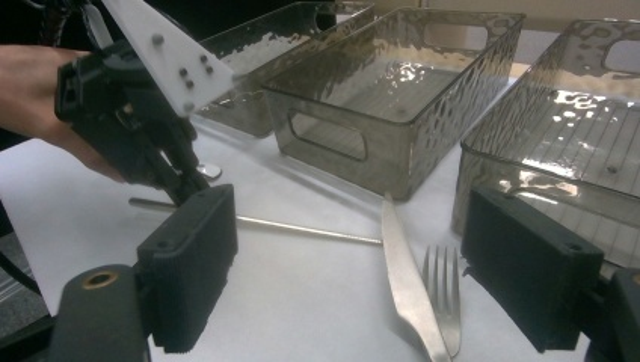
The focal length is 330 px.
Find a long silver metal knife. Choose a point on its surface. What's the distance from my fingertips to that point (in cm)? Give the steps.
Where the fingertips would meet: at (345, 200), depth ~ 11.2 cm
Long silver metal knife: at (412, 300), depth ~ 19.2 cm
Forward = object depth - fingertip depth = 19.2 - 11.2 = 8.0 cm
Right of the fingertips ~ 4.6 cm
Down from the fingertips ~ 6.4 cm
Straight-line distance = sqrt(forward**2 + right**2 + down**2) = sqrt(8.0**2 + 4.6**2 + 6.4**2) = 11.2 cm
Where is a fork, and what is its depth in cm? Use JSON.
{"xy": [441, 281], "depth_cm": 21.4}
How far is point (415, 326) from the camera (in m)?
0.181
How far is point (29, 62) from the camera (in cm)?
19.9
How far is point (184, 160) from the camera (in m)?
0.251
